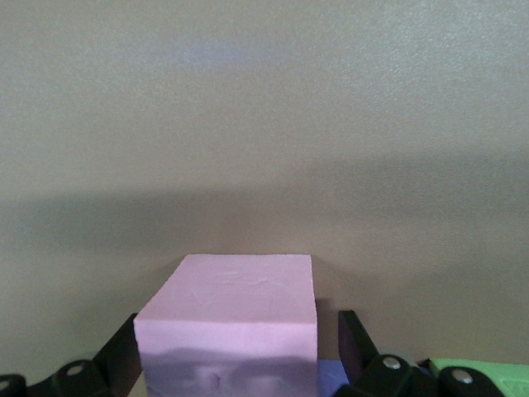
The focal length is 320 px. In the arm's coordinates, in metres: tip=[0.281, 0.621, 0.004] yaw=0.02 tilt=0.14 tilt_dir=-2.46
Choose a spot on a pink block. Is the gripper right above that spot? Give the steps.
Pink block: pixel (226, 330)
Going straight down, the gripper lands at: (245, 316)
Error right in the image ~ 0.002 m
Error up in the image ~ 0.025 m (measured in the arm's xy plane; from this camera angle, the point appears below the landing spot)
Image right, in the arm's axes = (cos(yaw), sin(yaw)) = (cos(0.02), sin(0.02)) = (1.000, 0.020)
Image up, in the arm's axes = (-sin(yaw), cos(yaw)) = (-0.020, 1.000)
Move = error right * image right + error up * image up = 0.002 * (1.000, 0.020) + 0.025 * (-0.020, 1.000) = (0.002, 0.025) m
Goal = tip + move = (0.281, 0.621) + (0.002, 0.025) = (0.283, 0.646) m
Distance to move = sqrt(0.002**2 + 0.025**2) = 0.025 m
Lined up (within 0.02 m)? 0.025 >= 0.02, so no
